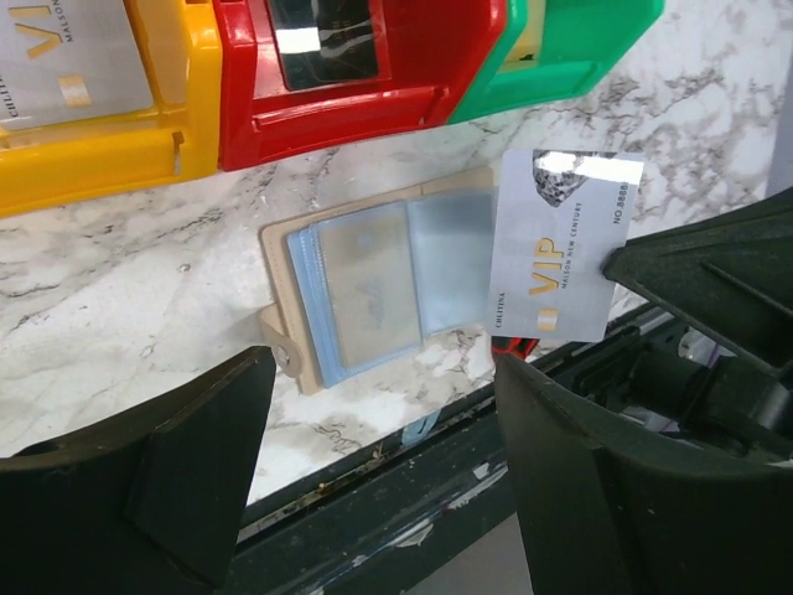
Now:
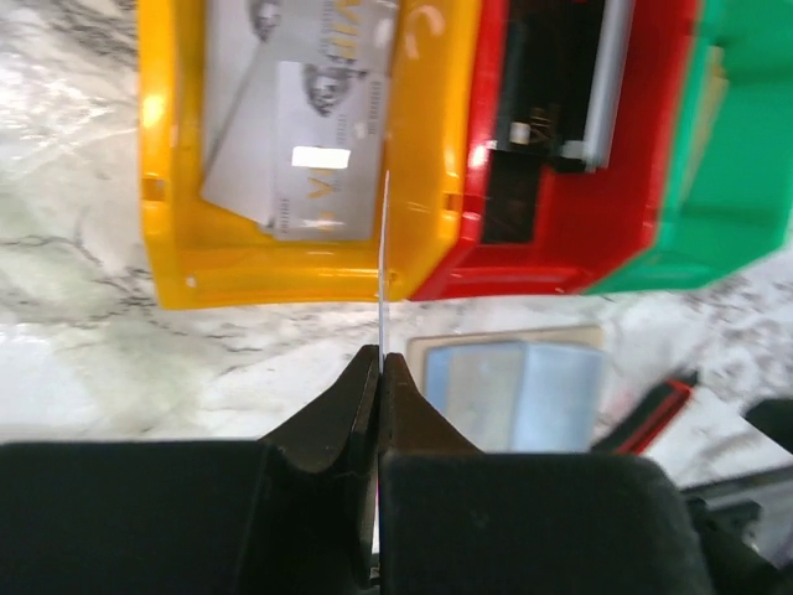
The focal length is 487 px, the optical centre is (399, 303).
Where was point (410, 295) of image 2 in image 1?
[219, 161]
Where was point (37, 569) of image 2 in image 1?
on the gripper
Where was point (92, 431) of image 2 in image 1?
out of view
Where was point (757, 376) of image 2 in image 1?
[665, 187]
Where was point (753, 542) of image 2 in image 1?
[688, 352]
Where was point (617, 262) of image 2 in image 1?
[473, 64]
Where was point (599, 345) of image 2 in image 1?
[490, 185]
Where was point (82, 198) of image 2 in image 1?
out of view
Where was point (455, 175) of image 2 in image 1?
out of view
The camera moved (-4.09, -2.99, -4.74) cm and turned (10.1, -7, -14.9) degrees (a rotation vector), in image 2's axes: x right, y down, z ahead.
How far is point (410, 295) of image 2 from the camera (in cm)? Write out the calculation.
Same point in image 1: (219, 161)
Lens distortion: small
Without the rotation = (219, 161) rotated by (-10.1, 7, 14.9) degrees = (318, 222)
Shift in x = 318 − 410 = -92 px
Pixels from centre = 318 − 399 = -81 px
Depth = (focal length × move right − pixels from centre × move ahead) ÷ shift = (487 × (-4.09) − (-81) × (-4.74)) ÷ (-92) = (-1991.83 − 383.94) ÷ (-92) = -2375.77 ÷ (-92) = 25.8 cm
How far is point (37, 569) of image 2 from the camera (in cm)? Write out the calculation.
Same point in image 1: it moves with the camera, so can't triangulate
Estimated depth ≈ 2.8 cm
